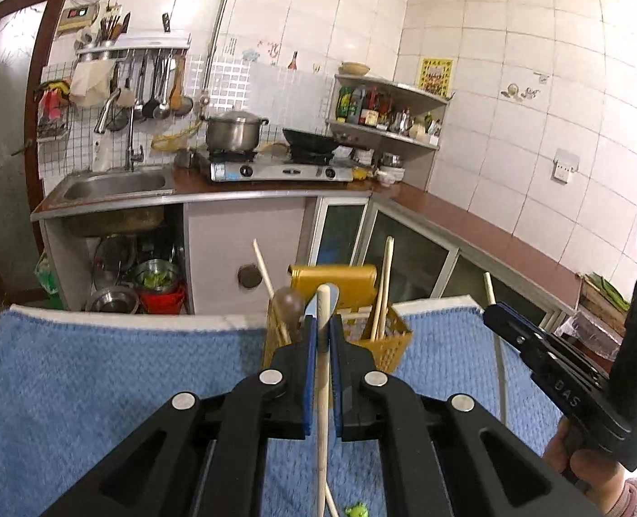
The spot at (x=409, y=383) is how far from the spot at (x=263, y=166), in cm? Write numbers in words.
ninety-seven centimetres

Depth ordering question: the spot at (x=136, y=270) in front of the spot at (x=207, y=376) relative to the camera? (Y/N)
N

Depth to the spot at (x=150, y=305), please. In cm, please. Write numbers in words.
one hundred six centimetres

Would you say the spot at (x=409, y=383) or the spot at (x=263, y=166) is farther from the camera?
the spot at (x=263, y=166)

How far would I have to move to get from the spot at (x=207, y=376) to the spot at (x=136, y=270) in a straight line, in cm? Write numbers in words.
one hundred two centimetres

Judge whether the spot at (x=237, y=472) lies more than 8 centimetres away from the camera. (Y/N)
N

